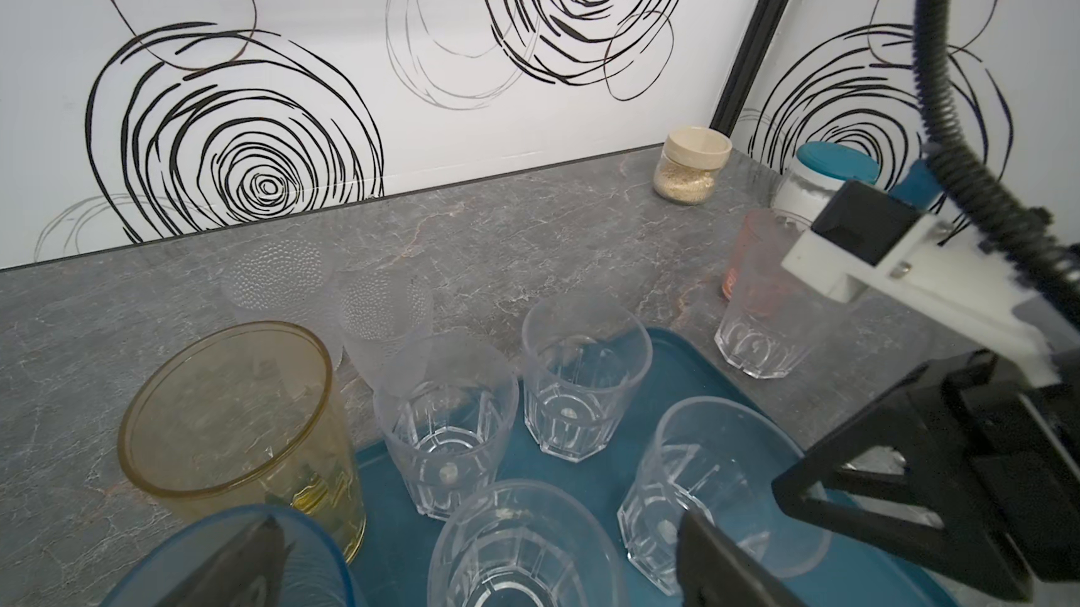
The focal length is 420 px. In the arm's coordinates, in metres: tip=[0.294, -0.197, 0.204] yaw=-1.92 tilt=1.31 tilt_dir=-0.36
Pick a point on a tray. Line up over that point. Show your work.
Tray: at (881, 601)
Spot straight below the gripper: below the picture
Error right in the picture ≈ 0.253 m
Error up in the picture ≈ 0.036 m
Picture right, in the arm's axes = (cos(yaw), sin(yaw)) = (cos(-1.92), sin(-1.92)) = (-0.342, -0.940)
Picture up, in the arm's axes = (-sin(yaw), cos(yaw)) = (0.940, -0.342)
Move = error right × picture right + error up × picture up = 0.253 × (-0.342, -0.940) + 0.036 × (0.940, -0.342) = (-0.053, -0.250) m
Target = tip + move = (0.294, -0.197) + (-0.053, -0.250) = (0.241, -0.447) m
Length of the move = √((-0.053)² + (-0.250)²) = 0.256 m
Lined up already (within 0.02 m)? 0.256 ≥ 0.02, so no
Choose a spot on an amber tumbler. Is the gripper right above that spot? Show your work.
Amber tumbler: at (202, 412)
Spot straight below the gripper: below the picture
Error right in the picture ≈ -0.130 m
Error up in the picture ≈ 0.082 m
Picture right, in the arm's axes = (cos(yaw), sin(yaw)) = (cos(-1.92), sin(-1.92)) = (-0.342, -0.940)
Picture up, in the arm's axes = (-sin(yaw), cos(yaw)) = (0.940, -0.342)
Move = error right × picture right + error up × picture up = -0.130 × (-0.342, -0.940) + 0.082 × (0.940, -0.342) = (0.122, 0.094) m
Target = tip + move = (0.294, -0.197) + (0.122, 0.094) = (0.416, -0.103) m
Length of the move = √(0.122² + 0.094²) = 0.154 m
Lined up (within 0.02 m)? 0.154 ≥ 0.02, so no
